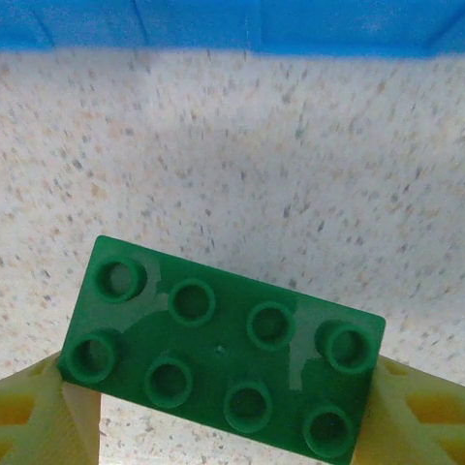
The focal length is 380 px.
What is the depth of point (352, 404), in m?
0.079
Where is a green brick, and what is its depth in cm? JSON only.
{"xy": [230, 353], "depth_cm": 7.7}
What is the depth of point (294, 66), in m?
0.175
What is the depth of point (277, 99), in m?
0.174
